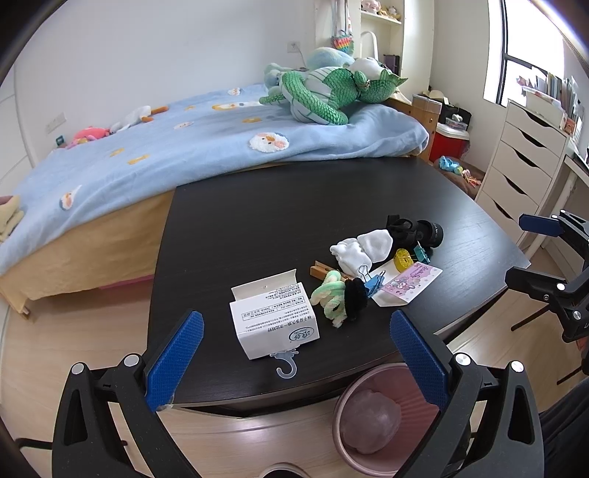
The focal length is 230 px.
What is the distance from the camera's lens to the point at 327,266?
24.3cm

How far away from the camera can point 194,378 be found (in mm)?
167

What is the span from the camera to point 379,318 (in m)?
0.209

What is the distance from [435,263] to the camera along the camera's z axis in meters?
0.256

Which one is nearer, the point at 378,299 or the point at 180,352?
the point at 180,352

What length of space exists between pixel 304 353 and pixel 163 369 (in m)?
0.142

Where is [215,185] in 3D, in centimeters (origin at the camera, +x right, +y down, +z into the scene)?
(-15.3, -12.0, 39.4)

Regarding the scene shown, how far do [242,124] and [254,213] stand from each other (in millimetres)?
452

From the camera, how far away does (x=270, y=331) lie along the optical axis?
170 millimetres

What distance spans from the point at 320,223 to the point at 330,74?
449mm

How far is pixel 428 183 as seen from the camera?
40.4cm

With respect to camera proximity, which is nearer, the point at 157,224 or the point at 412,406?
the point at 412,406

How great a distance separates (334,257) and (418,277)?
0.102m

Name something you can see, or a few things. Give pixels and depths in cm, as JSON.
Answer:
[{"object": "white cardboard box", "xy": [274, 318], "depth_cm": 17.4}, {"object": "black table", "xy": [257, 205], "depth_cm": 34.4}, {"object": "pink printed card", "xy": [409, 281], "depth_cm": 20.2}]

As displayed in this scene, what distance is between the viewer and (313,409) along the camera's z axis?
443mm

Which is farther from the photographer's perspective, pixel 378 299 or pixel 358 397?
pixel 358 397

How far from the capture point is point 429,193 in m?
0.375

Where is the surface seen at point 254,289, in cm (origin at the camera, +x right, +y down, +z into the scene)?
(-4.0, 3.8, 20.9)
